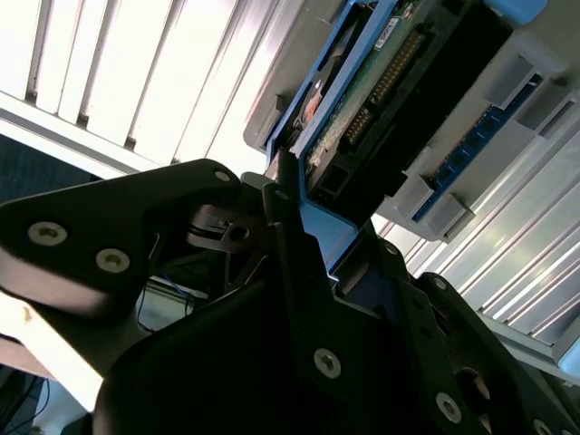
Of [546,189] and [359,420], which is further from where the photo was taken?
[546,189]

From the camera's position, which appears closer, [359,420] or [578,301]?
[359,420]

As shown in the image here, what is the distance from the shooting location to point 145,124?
0.291 m

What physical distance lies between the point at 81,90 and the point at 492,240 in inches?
15.19

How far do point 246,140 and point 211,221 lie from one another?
194 mm

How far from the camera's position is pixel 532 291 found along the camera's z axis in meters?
0.380

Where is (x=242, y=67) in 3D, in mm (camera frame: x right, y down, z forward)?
(-35, -110, 268)

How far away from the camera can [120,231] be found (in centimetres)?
7.7

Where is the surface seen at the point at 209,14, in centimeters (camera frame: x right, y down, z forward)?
(-5.6, -14.0, 25.0)

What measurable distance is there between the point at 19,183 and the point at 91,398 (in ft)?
4.818

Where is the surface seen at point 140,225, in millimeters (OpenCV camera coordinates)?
(-34, 2, 81)

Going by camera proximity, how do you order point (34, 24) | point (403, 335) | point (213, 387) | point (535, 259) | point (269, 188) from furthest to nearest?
point (535, 259)
point (34, 24)
point (269, 188)
point (403, 335)
point (213, 387)

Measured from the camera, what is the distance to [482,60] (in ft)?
0.353

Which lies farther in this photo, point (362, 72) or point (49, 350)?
point (362, 72)

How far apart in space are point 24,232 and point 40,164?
137.0 cm

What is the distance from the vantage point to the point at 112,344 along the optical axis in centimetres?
6.7

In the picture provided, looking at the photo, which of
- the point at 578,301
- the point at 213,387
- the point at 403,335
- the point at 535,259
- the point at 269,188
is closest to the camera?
the point at 213,387

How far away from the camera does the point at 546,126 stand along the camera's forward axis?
0.855ft

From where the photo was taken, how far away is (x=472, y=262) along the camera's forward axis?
1.181 feet

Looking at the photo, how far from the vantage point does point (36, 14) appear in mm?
249

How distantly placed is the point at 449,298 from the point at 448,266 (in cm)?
27.1

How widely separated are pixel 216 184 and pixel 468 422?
84mm

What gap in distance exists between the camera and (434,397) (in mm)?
70
